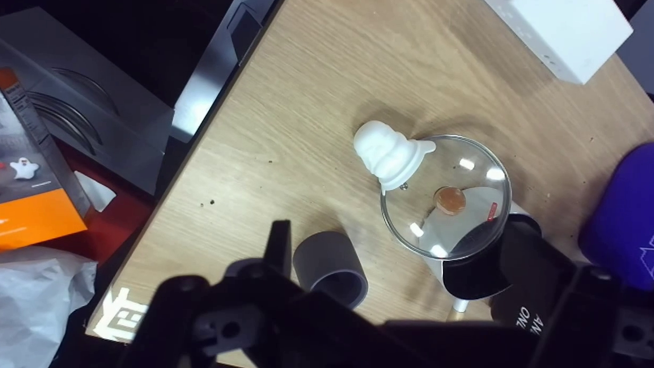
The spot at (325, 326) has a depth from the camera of 85 mm.
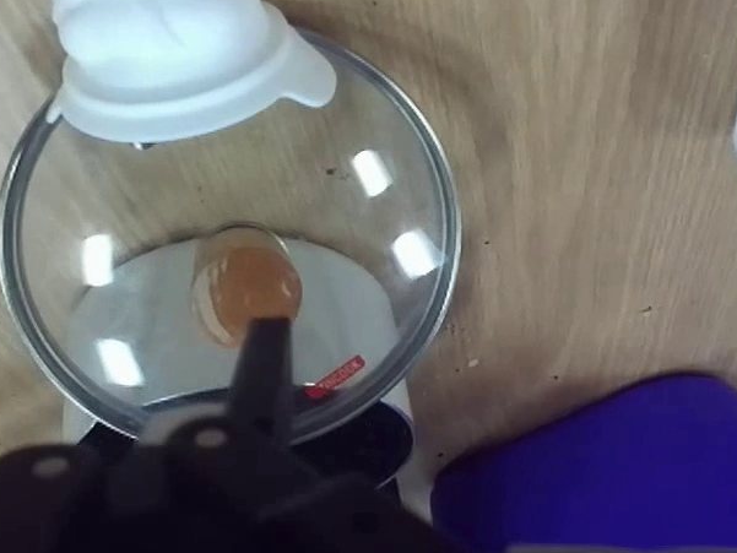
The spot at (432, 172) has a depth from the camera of 339 mm.
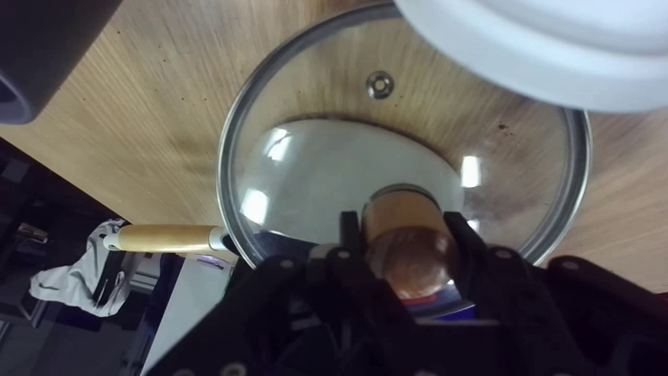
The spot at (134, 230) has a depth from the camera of 361 mm.
